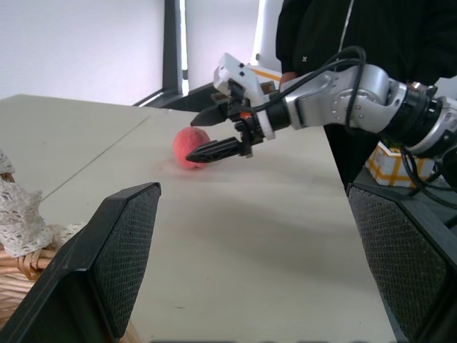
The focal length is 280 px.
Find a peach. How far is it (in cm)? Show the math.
Position in the image: (186, 146)
Edge pixels: (186, 168), (194, 127)
Apparent size = √((194 - 186)² + (168 - 127)²) = 42 px
Real size ≈ 6.2 cm
Depth = focal length × real size / apparent size = 280 × 6.2 / 42 = 41.3 cm
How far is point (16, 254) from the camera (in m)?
0.136
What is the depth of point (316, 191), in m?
0.384
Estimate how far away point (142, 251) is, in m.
0.084
